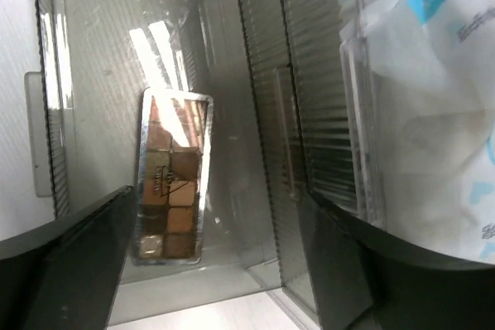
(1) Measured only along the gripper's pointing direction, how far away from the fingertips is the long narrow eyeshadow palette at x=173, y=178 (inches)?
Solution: 2.3 in
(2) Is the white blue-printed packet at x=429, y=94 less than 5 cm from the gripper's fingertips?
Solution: no
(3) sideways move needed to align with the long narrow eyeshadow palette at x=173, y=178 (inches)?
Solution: left 1.4 in
